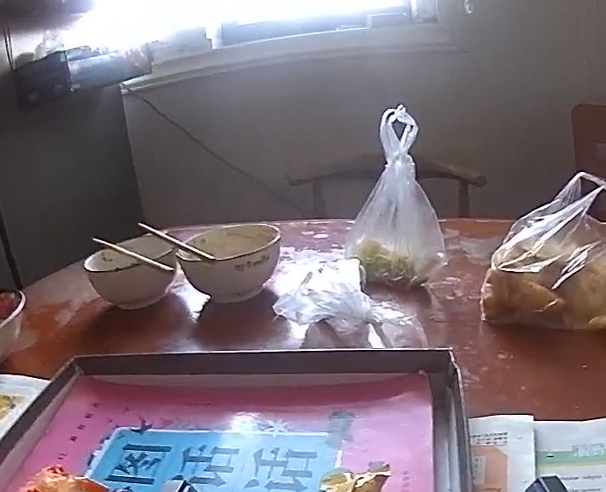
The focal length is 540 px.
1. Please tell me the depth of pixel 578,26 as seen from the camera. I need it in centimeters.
113.4 centimeters
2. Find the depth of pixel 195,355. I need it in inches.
15.4 inches
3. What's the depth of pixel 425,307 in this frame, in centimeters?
50.1 centimeters
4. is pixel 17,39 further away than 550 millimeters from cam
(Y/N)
Y
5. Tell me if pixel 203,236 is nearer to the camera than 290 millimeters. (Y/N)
N
